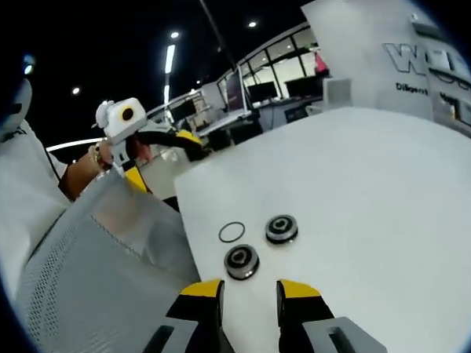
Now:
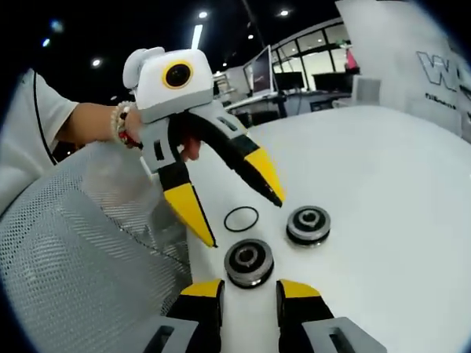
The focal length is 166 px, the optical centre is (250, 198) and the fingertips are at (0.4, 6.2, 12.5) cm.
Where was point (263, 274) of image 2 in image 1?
[253, 267]
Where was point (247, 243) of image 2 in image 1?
[238, 248]
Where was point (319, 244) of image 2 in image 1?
[292, 241]
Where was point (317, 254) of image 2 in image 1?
[290, 249]
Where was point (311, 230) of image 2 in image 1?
[282, 232]
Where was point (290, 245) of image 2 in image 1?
[270, 245]
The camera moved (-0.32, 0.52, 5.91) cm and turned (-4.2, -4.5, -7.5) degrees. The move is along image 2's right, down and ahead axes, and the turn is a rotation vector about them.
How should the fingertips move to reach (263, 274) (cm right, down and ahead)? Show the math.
In image 1: (253, 267)
Lens distortion: small
Without the rotation = (253, 267) rotated by (4.2, 4.5, 7.5) degrees = (258, 254)
Parallax in y = 254 - 274 = -20 px
Pixels from centre = 254 - 198 = 56 px
Depth = (focal length * move down - pixels from centre * move ahead) / parallax = (166 * 0.52 - 56 * 5.91) / (-20) = (86.32 - 330.96) / (-20) = -244.64 / (-20) = 12.2 cm
Right of the camera: about 1.1 cm
Down from the camera: about 6.0 cm
Offset = (right, down, depth) - fingertips = (1.1, 6.0, 12.2) - (0.4, 6.2, 12.5) = (0.7, -0.2, -0.3) cm
Would closing now pinch that exact spot? yes
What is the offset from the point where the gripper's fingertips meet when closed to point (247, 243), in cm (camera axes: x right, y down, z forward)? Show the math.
In image 1: (238, 248)
Lens distortion: small
Without the rotation = (238, 248) rotated by (4.2, 4.5, 7.5) degrees = (246, 234)
Parallax in y = 234 - 243 = -9 px, too small to triangulate
Depth: about 14.2 cm
Right of the camera: about -0.2 cm
Down from the camera: about 4.0 cm
Offset = (right, down, depth) - fingertips = (-0.2, 4.0, 14.2) - (0.4, 6.2, 12.5) = (-0.6, -2.2, 1.7) cm
Would closing now pinch that exact spot? no
